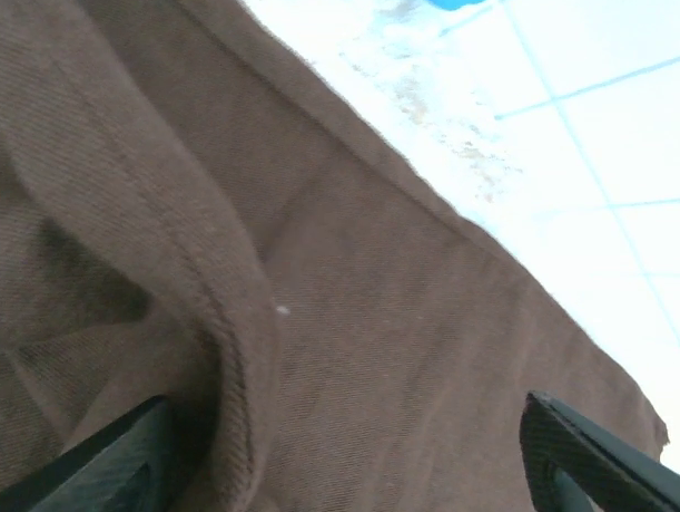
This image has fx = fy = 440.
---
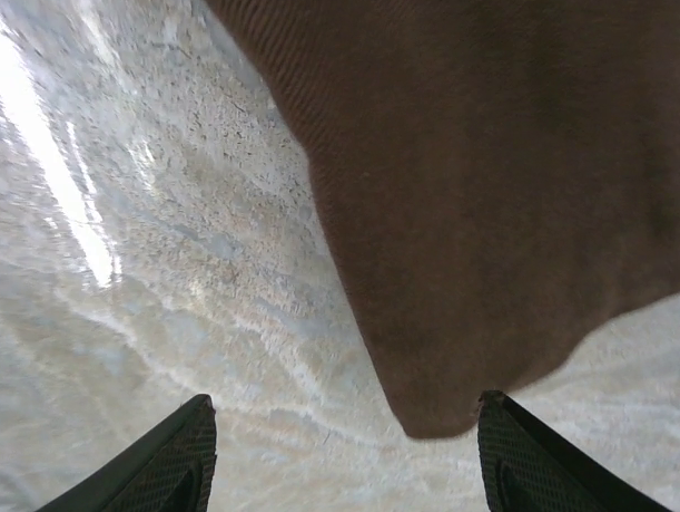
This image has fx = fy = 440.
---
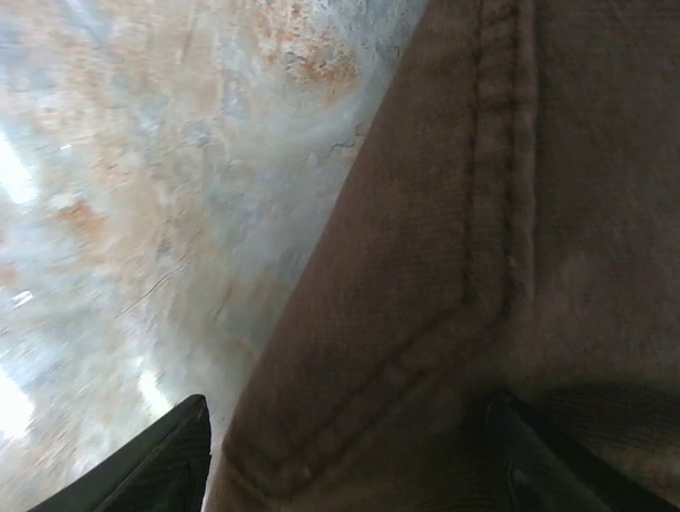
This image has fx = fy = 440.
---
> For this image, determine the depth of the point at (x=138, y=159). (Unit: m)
0.092
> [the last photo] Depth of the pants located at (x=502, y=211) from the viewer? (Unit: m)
0.094
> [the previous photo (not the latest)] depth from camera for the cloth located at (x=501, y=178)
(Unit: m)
0.120
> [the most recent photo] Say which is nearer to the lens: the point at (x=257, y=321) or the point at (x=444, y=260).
point at (x=444, y=260)
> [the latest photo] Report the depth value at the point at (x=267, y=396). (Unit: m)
0.104
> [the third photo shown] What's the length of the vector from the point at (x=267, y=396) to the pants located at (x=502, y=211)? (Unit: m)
0.068
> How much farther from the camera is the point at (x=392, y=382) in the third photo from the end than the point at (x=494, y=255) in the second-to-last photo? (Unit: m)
0.093
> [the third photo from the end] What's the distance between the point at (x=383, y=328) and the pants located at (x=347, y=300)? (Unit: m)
0.025
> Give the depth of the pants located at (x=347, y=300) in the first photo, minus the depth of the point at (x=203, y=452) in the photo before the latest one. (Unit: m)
0.122
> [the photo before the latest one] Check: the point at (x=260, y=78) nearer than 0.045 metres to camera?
No.
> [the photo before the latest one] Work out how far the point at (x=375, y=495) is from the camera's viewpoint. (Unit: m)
0.200
